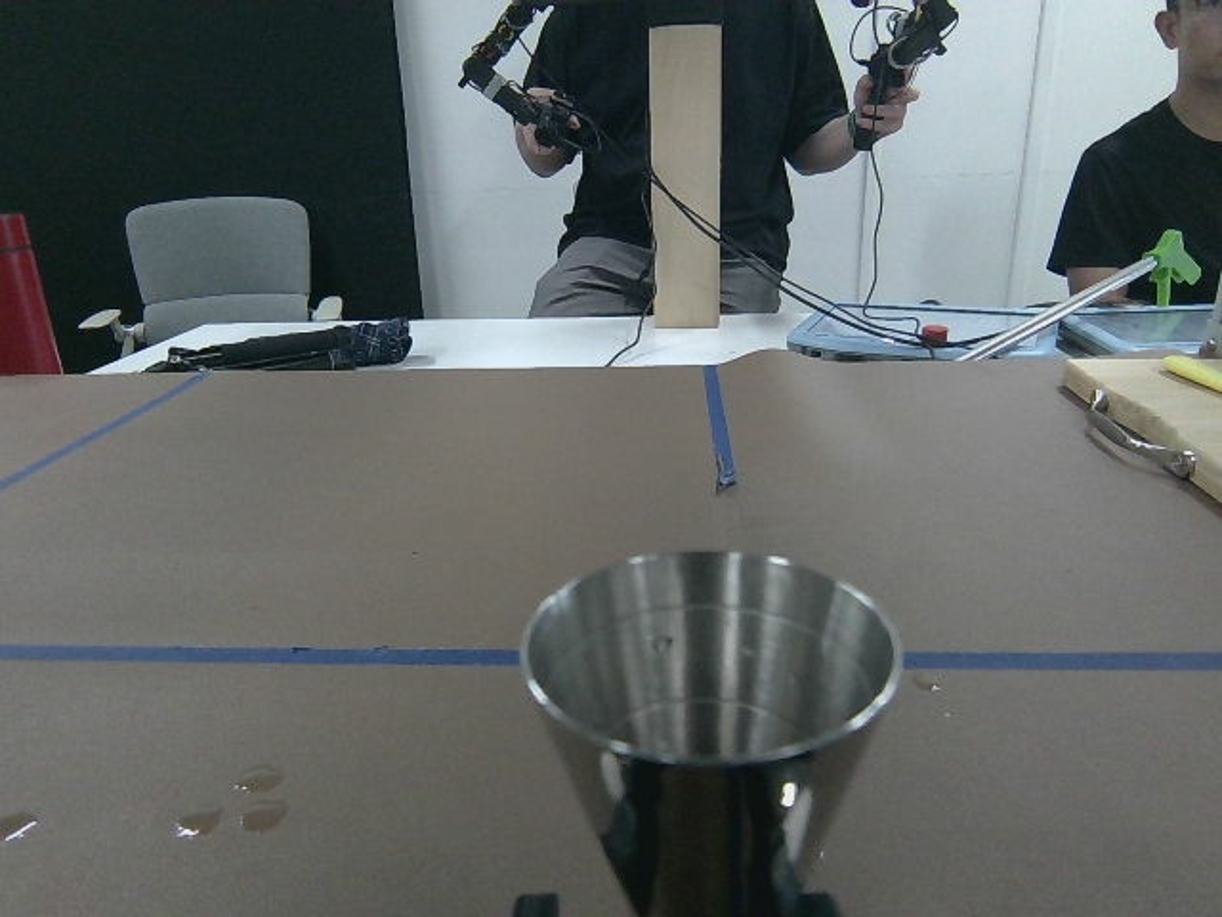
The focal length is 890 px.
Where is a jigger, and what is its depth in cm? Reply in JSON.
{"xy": [711, 686], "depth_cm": 13.9}
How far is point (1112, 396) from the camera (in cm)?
53.0
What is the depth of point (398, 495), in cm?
46.7
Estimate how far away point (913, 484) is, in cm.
45.6
